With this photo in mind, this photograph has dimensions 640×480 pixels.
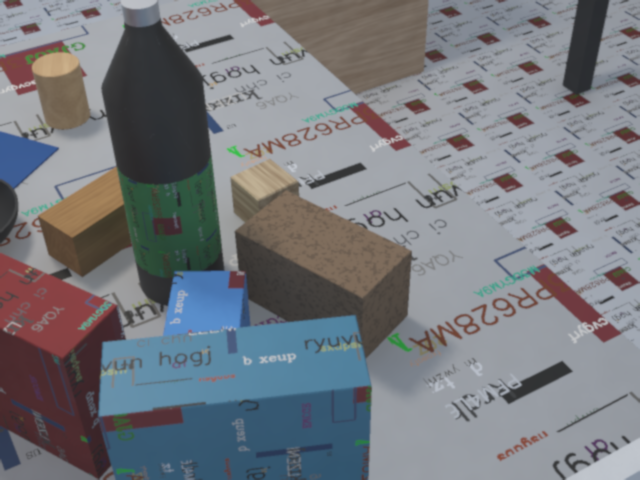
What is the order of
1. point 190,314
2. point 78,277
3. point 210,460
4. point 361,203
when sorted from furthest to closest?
point 361,203, point 78,277, point 190,314, point 210,460

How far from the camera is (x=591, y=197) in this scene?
2.060m

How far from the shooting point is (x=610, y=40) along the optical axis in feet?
8.466

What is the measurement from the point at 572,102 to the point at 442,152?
0.409 meters

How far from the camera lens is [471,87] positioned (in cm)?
240.8

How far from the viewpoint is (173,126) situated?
0.785 m

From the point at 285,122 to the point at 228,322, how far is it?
427mm

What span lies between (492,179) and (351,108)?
0.994 meters

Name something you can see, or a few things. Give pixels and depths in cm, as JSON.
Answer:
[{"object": "box", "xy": [323, 268], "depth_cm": 83.4}, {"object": "block", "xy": [87, 225], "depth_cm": 93.4}]

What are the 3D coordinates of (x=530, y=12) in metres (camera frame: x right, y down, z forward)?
(0.619, -0.669, 2.710)

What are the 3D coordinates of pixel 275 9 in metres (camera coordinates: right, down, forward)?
(-0.102, -0.528, 2.110)

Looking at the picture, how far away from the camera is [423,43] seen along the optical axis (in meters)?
2.404

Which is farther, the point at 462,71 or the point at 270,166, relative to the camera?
the point at 462,71

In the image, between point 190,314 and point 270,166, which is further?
point 270,166

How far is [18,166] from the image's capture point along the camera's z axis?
43.25 inches

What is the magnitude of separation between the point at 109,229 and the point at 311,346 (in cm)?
42.8

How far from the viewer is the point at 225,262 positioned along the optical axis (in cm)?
97.1

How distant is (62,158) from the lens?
1114 mm
